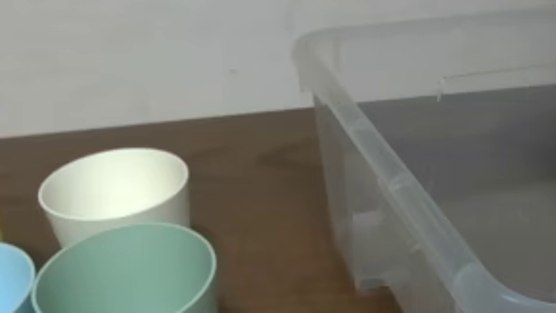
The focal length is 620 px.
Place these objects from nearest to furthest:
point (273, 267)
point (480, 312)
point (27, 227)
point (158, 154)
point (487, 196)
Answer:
point (480, 312) → point (158, 154) → point (273, 267) → point (487, 196) → point (27, 227)

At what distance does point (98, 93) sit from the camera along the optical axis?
609 millimetres

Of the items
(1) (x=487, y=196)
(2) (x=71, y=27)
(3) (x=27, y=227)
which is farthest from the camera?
(2) (x=71, y=27)

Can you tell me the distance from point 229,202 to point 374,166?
10.54 inches

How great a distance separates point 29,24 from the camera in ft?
1.892

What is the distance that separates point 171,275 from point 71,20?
344mm

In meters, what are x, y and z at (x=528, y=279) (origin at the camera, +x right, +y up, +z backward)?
(0.153, -0.075, -0.362)

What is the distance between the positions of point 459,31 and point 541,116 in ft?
0.308

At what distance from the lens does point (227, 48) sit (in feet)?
1.952

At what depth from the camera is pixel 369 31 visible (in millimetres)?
382

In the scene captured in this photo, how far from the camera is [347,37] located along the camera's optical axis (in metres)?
0.378

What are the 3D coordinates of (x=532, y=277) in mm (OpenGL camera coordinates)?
(156, -74, -363)

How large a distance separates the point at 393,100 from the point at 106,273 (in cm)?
20.4

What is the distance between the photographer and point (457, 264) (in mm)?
174

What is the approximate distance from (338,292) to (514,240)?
0.126 meters

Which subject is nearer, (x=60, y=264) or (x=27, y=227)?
(x=60, y=264)

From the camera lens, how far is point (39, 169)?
1.834ft

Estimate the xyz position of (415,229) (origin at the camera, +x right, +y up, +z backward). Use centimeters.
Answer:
(4.3, -2.3, -19.2)

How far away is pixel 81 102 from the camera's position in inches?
24.11

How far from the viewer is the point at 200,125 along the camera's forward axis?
0.612 meters

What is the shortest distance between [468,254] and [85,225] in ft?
0.669

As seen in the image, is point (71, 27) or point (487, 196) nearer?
point (487, 196)
